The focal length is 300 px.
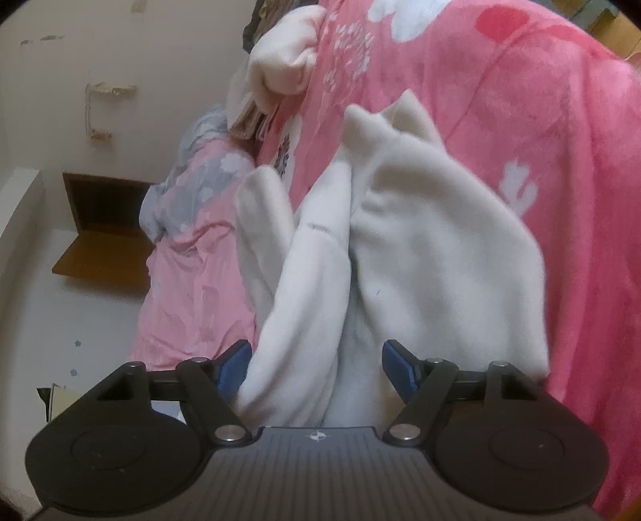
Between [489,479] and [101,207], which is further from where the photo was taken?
[101,207]

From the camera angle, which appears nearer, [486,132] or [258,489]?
[258,489]

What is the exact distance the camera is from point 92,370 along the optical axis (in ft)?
6.310

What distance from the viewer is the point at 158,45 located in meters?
1.162

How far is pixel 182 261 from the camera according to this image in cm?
81.0

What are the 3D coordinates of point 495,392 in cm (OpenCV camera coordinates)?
(4.9, 3.2, 6.8)

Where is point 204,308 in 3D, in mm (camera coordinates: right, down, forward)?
(-281, 78, 701)

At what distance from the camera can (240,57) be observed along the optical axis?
1359 millimetres

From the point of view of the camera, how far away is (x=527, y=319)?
0.097 meters

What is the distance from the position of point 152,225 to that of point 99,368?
75.03 inches

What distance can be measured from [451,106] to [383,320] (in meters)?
0.148

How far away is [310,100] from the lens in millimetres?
463

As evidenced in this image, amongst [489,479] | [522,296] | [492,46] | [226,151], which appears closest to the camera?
[489,479]

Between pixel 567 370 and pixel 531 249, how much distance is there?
0.174 feet

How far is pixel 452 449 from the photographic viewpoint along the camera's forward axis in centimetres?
5.0

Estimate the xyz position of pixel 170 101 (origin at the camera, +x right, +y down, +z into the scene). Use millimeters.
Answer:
(-958, -1131, 1521)

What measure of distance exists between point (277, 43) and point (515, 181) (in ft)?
1.662

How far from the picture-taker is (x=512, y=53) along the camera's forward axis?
4.35 inches

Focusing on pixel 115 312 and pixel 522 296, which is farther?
pixel 115 312

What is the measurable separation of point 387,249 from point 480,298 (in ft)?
0.235

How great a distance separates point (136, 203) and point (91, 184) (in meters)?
0.484

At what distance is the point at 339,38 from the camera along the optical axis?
0.360 meters

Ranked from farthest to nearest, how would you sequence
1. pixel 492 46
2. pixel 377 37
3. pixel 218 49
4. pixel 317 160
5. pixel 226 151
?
pixel 218 49
pixel 226 151
pixel 317 160
pixel 377 37
pixel 492 46
